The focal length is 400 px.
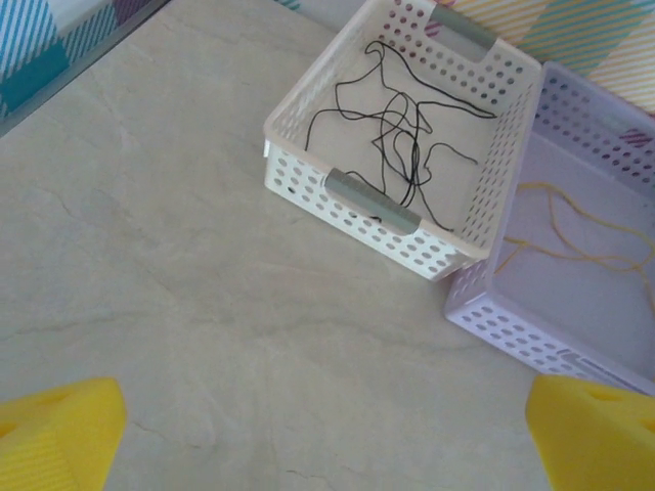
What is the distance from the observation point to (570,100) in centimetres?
47.4

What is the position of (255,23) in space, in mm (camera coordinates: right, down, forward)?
(-81, -275, 489)

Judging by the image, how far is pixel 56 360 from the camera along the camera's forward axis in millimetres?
280

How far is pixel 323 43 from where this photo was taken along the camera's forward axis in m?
0.50

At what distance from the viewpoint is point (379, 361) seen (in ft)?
1.11

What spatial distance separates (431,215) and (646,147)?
0.30 meters

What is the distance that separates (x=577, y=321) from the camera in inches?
15.81

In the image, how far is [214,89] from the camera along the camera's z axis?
1.396 ft

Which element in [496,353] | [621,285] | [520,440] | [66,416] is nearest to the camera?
[66,416]

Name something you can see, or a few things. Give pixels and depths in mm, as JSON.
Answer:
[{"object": "white basket", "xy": [348, 205], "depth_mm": 336}, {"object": "purple basket", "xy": [532, 339], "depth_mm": 323}]

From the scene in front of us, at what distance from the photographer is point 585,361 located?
0.30m

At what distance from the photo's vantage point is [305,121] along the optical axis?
41.8cm

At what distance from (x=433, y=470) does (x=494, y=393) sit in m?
0.09

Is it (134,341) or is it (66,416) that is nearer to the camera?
(66,416)

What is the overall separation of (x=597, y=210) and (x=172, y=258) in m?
0.48

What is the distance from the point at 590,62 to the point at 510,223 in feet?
0.68

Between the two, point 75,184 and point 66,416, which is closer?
point 66,416

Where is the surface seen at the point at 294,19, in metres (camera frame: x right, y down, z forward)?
(-0.035, -0.290, 0.510)
